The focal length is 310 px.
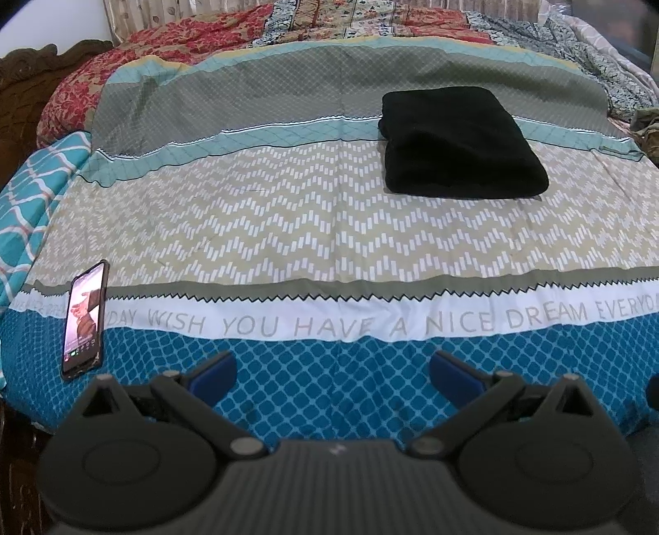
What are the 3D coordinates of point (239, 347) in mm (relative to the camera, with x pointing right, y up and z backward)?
(-83, -55, -249)

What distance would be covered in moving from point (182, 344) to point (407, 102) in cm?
41.9

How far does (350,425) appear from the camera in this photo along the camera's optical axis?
0.664ft

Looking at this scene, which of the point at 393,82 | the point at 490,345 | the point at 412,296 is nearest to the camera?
the point at 490,345

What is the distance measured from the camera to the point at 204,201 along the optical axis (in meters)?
0.382

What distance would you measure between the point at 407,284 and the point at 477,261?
0.079 m

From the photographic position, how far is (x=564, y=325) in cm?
21.9

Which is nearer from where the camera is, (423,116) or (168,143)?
(423,116)

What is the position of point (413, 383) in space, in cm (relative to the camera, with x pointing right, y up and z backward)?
(5.8, -7.5, -21.9)

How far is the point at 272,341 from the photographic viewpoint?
9.90 inches

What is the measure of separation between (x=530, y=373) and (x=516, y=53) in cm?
77.5

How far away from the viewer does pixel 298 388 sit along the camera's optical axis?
222 mm

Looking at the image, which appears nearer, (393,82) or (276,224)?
(276,224)

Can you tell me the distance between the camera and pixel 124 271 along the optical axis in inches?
12.86

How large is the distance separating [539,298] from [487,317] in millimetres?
60

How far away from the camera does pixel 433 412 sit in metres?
0.200

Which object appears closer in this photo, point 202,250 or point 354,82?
point 202,250

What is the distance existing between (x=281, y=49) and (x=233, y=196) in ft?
1.538

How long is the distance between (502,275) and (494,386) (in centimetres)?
21.7

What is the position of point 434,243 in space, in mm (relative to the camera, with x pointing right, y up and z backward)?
(99, 41, -300)

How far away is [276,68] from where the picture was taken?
55.3cm

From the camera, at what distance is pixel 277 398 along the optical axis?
218 mm

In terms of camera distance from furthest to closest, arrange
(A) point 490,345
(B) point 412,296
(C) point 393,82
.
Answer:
(C) point 393,82, (B) point 412,296, (A) point 490,345
